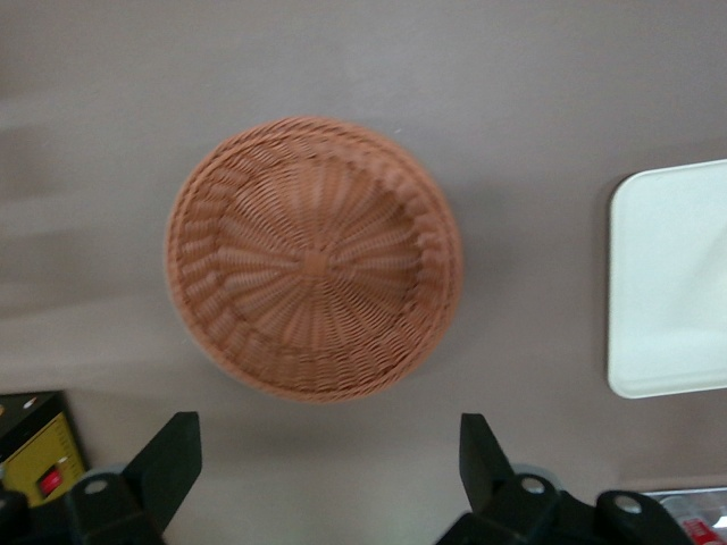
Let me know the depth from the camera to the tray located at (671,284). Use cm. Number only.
48.3
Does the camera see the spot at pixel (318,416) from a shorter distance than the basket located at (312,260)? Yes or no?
No.
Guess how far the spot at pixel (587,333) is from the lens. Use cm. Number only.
50.5
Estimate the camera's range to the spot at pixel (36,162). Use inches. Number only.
18.2
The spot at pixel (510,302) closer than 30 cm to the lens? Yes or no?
No.
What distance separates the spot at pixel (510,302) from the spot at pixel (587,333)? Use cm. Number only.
9.9
